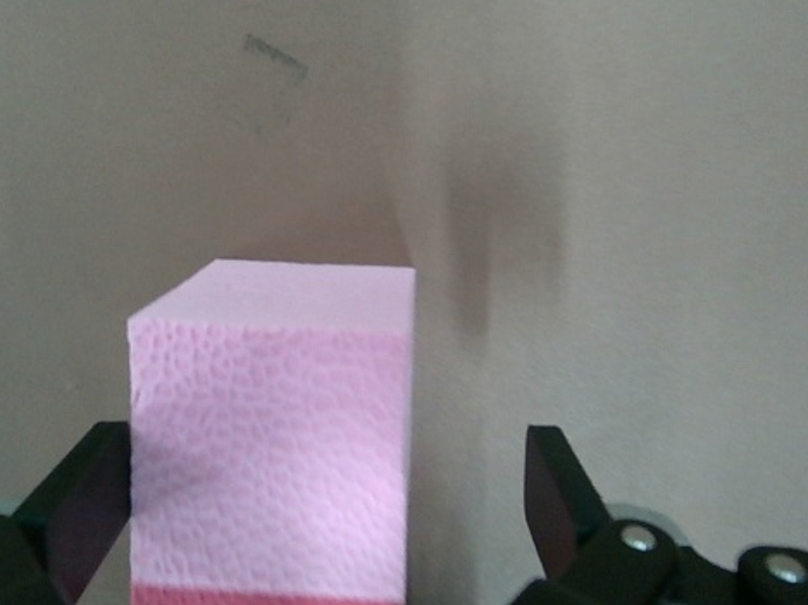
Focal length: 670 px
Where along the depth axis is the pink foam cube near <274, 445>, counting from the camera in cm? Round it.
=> 13 cm
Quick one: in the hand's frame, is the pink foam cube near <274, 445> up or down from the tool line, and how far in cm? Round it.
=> up: 2 cm
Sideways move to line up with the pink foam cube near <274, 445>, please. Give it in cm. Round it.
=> left: 1 cm
